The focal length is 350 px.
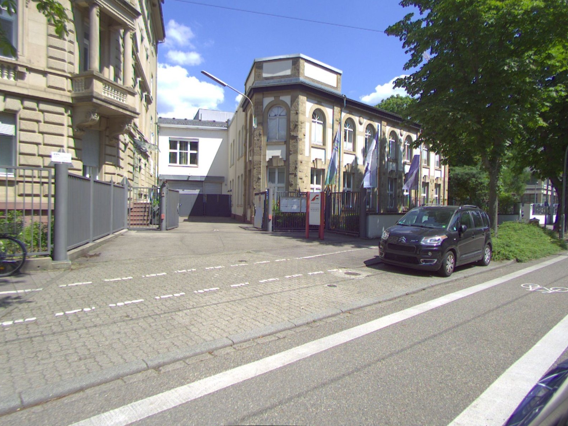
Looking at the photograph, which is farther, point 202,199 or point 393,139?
point 202,199

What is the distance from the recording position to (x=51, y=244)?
740cm

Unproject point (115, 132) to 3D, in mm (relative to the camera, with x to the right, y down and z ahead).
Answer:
(-6816, -3140, 13837)

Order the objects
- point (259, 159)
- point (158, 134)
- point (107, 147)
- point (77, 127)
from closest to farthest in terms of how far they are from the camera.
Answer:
point (77, 127)
point (107, 147)
point (259, 159)
point (158, 134)

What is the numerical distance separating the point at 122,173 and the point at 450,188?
113 ft

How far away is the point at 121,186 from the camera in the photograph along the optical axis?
1403 cm

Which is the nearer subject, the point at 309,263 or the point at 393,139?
the point at 309,263

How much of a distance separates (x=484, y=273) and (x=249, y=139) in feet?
56.8

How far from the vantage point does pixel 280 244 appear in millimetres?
11708

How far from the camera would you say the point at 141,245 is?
407 inches

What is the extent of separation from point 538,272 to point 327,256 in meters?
5.13

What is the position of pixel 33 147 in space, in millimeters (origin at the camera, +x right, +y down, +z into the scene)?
(-8366, -2118, 11341)

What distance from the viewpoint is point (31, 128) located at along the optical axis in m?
11.3

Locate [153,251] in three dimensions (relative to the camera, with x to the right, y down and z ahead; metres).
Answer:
(-3.50, 1.00, 9.24)

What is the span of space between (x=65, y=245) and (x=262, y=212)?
34.7 ft

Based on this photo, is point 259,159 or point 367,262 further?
point 259,159

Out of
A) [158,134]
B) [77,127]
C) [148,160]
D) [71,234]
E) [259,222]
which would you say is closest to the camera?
[71,234]

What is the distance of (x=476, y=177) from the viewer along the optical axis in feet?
121

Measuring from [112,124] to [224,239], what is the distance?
6.67m

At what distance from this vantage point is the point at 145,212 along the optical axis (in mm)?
17858

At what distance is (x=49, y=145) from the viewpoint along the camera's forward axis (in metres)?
11.7

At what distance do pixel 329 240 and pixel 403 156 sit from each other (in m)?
17.8

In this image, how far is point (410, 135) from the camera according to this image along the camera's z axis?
29312mm
